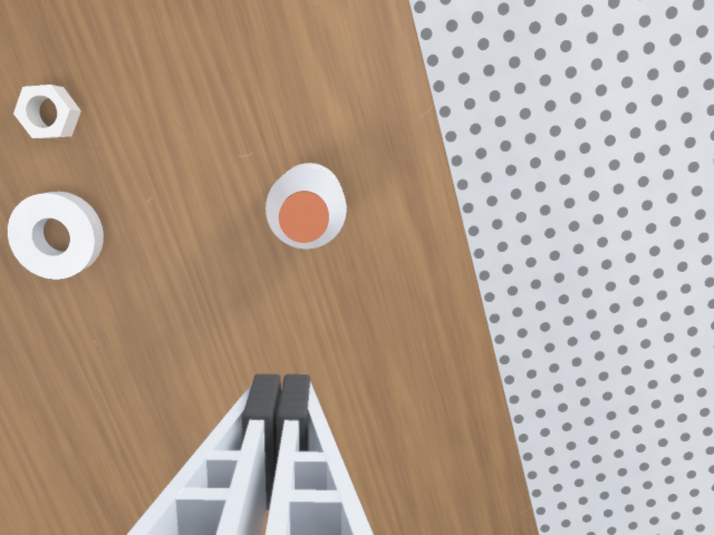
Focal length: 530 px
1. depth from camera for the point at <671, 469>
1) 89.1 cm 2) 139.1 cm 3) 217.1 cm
2
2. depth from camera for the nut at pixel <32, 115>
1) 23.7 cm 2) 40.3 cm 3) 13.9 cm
2
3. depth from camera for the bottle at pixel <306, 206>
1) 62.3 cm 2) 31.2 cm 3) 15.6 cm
2
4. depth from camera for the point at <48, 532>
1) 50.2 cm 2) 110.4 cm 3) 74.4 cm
1
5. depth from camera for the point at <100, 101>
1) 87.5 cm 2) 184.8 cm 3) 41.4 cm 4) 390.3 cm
3
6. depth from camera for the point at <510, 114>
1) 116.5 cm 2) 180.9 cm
1
